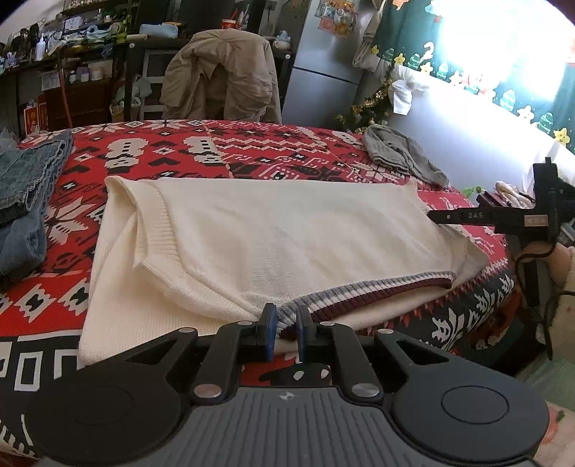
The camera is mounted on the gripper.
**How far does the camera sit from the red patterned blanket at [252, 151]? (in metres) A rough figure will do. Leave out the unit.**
0.41

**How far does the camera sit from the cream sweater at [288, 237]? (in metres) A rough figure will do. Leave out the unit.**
0.23

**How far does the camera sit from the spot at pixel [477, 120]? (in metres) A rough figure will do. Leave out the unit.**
0.89

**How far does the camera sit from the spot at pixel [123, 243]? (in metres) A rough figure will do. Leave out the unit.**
0.18

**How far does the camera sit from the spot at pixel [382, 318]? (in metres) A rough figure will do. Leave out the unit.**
0.19

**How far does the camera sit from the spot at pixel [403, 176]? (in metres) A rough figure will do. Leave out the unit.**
0.49

